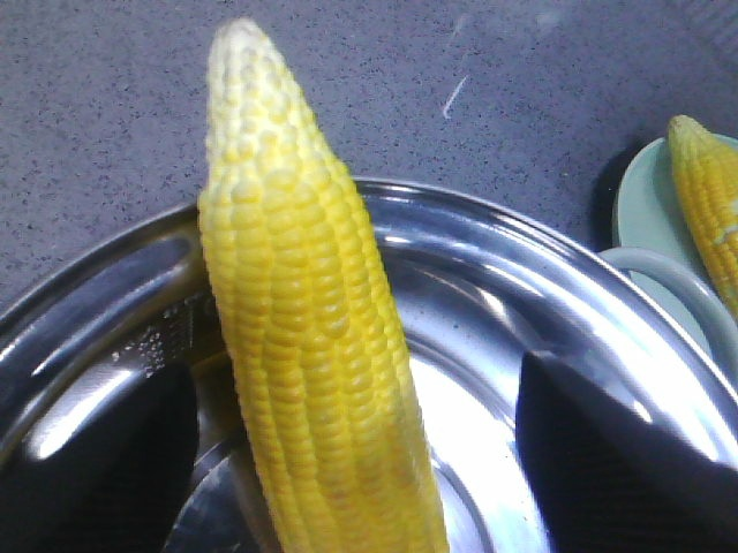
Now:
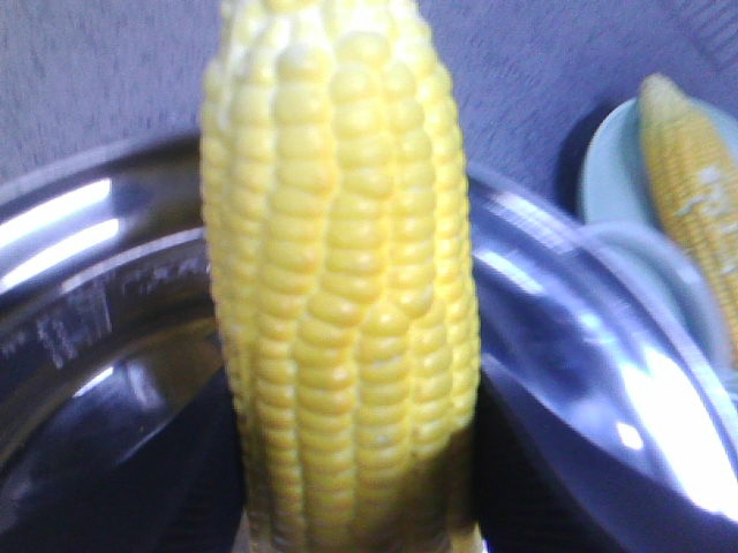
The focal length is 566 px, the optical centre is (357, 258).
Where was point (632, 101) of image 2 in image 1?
[662, 139]
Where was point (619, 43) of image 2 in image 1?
[648, 86]
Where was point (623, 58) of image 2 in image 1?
[652, 100]
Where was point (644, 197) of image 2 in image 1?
[680, 229]
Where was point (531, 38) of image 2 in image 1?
[560, 87]
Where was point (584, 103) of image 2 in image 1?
[615, 143]
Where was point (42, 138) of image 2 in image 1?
[129, 194]
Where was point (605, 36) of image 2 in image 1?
[634, 80]
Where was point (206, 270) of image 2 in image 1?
hidden
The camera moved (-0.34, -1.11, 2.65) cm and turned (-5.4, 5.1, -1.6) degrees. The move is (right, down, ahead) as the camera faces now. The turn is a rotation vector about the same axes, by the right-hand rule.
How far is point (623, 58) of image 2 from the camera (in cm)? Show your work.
Match in image 1: (652, 100)
Lens distortion: small
Without the rotation = (652, 100) rotated by (5.4, -5.1, 1.6) degrees = (603, 56)
Parallax in x = 603 − 623 = -20 px
Pixels from centre = 603 − 357 = 246 px
Depth = (focal length × move right − pixels from centre × move ahead) / parallax = (566 × (-0.34) − 246 × 2.65) / (-20) = (-192.44 − 651.9) / (-20) = -844.34 / (-20) = 42.2 cm
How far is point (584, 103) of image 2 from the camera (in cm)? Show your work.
Match in image 1: (615, 143)
Lens distortion: small
Without the rotation = (615, 143) rotated by (5.4, -5.1, 1.6) degrees = (565, 98)
Parallax in x = 565 − 584 = -19 px
Pixels from centre = 565 − 357 = 208 px
Depth = (focal length × move right − pixels from centre × move ahead) / parallax = (566 × (-0.34) − 208 × 2.65) / (-19) = (-192.44 − 551.2) / (-19) = -743.64 / (-19) = 39.1 cm
